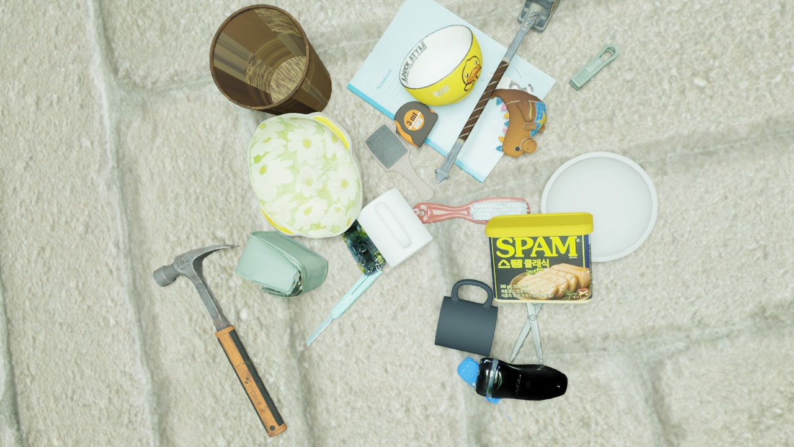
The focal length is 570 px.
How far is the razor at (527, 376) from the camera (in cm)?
79.3
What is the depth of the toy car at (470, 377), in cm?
80.5
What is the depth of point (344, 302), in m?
0.856
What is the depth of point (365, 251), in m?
0.836
